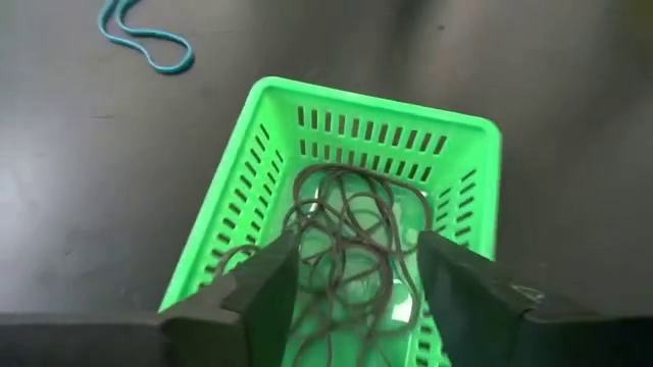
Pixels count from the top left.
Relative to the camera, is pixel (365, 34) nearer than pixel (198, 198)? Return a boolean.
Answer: false
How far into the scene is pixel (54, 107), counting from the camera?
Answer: 21.8 centimetres
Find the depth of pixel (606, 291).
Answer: 16.6 centimetres
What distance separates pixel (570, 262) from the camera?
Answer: 17.1 centimetres
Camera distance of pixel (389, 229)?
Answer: 17.6 centimetres
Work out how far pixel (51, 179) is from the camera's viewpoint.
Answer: 19.4 centimetres
